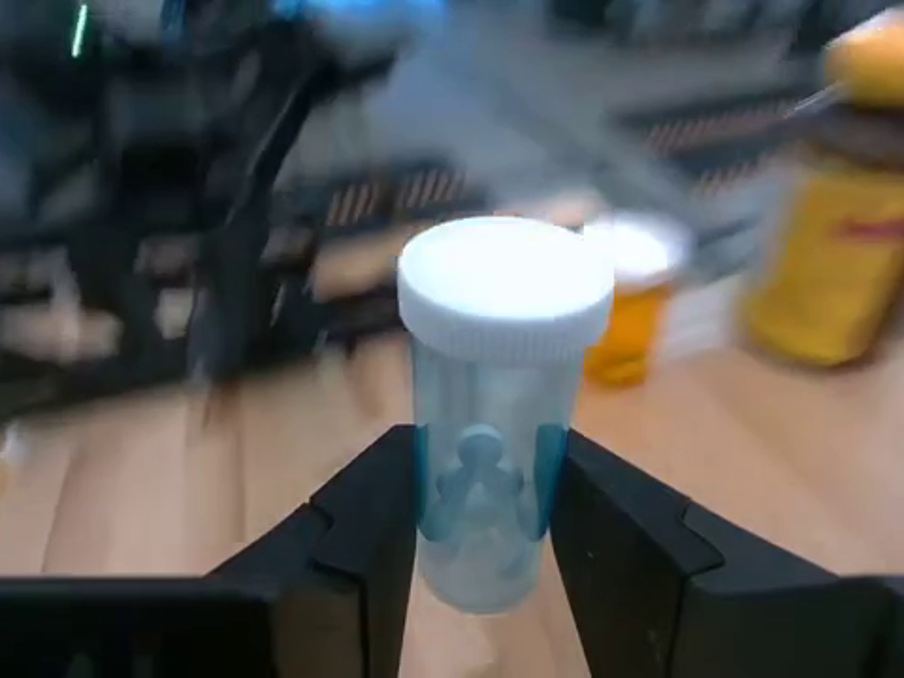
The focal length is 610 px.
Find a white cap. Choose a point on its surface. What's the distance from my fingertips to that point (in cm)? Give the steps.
Where the fingertips would meet: pixel (492, 446), depth ≈ 10.9 cm
White cap: pixel (505, 283), depth ≈ 7.9 cm
Forward = object depth − fingertip depth = 7.9 − 10.9 = -3.0 cm
Right of the fingertips ≈ -0.1 cm
Down from the fingertips ≈ -2.6 cm
Distance = √(forward² + right² + down²) = √((-3.0)² + (-0.1)² + (-2.6)²) = 4.0 cm
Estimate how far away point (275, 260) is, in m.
0.391
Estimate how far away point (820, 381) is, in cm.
27.4
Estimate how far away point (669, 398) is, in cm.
27.5
